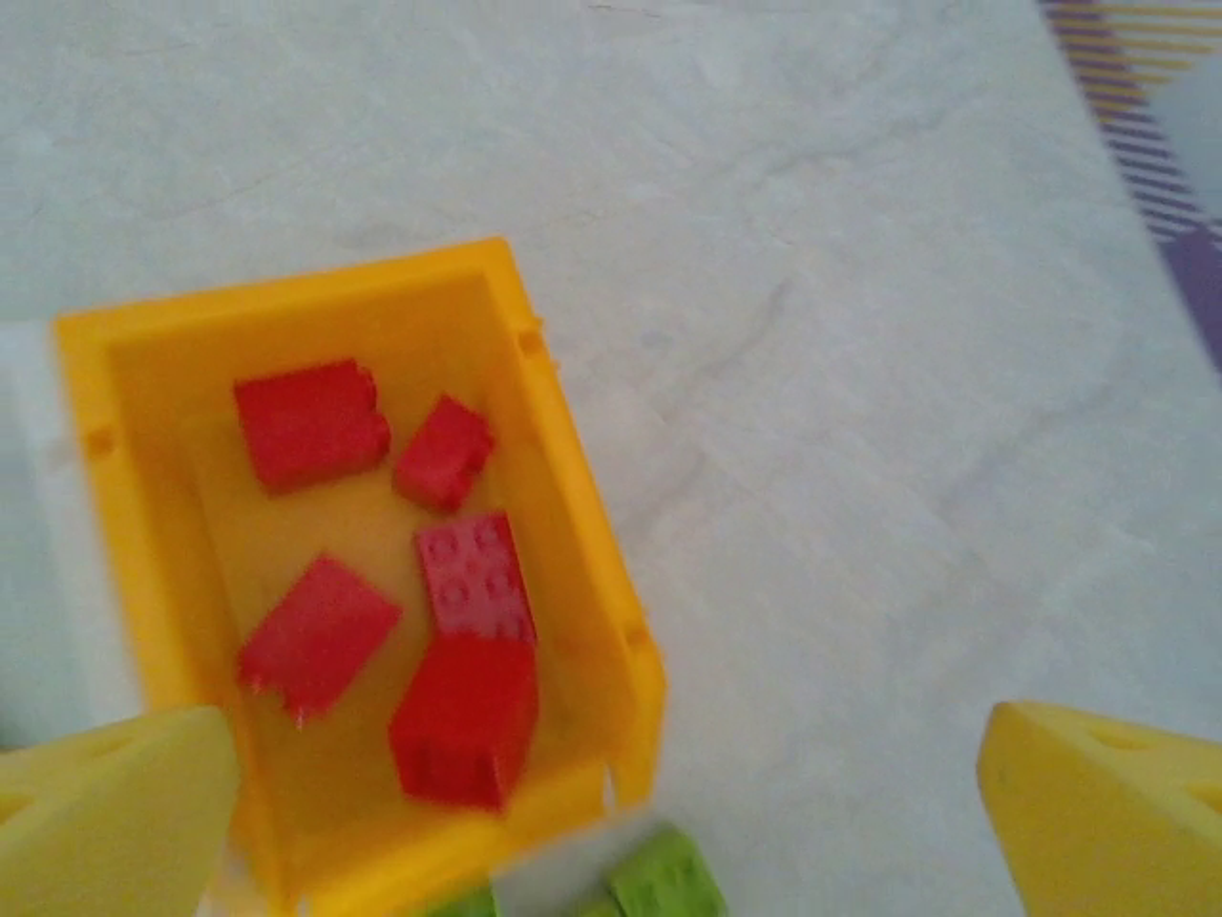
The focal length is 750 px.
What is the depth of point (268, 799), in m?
0.214
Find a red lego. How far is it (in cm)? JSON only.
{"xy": [461, 730], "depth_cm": 20.4}
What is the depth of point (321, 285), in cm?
20.4
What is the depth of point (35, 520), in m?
0.238
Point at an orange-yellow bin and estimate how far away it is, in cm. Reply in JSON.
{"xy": [205, 549], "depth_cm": 23.3}
